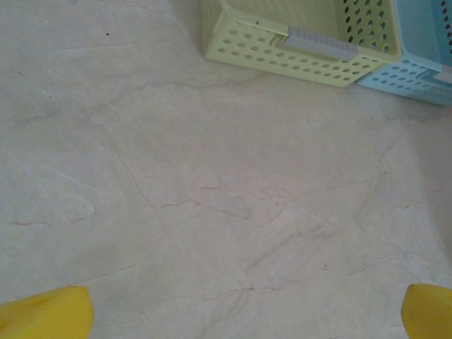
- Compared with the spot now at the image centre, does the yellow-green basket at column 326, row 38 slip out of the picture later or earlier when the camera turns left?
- earlier
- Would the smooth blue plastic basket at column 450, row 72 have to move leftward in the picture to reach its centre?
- yes
